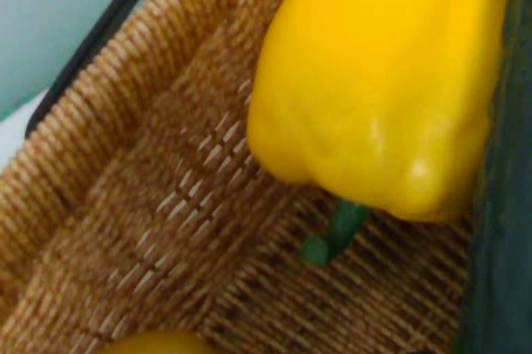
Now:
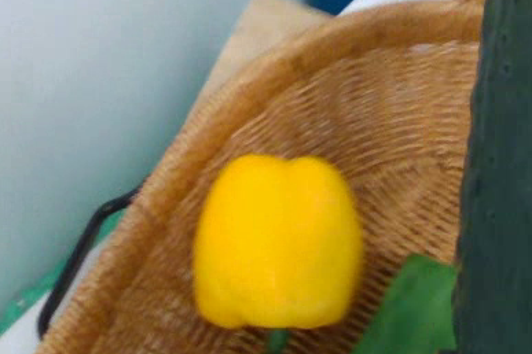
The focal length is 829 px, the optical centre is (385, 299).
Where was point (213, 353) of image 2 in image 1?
[273, 217]
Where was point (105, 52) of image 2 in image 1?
out of view
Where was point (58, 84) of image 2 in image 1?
out of view
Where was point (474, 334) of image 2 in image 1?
moved
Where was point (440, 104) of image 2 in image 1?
out of view
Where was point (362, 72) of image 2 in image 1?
out of view
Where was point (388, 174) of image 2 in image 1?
out of view
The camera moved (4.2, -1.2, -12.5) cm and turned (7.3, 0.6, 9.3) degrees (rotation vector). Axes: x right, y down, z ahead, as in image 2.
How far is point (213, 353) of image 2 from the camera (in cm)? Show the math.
Match in image 1: (273, 217)
Lens distortion: small
Corrected for the turn = (273, 217) rotated by (-7.3, -0.6, -9.3) degrees = (261, 342)
Parallax in x = 261 - 213 = 48 px
Pixels from centre = 261 - 385 = -124 px
Depth = (focal length * move right - pixels from centre * move ahead) / parallax = (829 * 4.2 - (-124) * (-12.5)) / 48 = (3481.8 - 1550) / 48 = 1931.8 / 48 = 40.2 cm
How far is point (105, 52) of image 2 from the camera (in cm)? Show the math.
Match in image 1: out of view, so can't triangulate
Depth by eye ≈ 58.3 cm
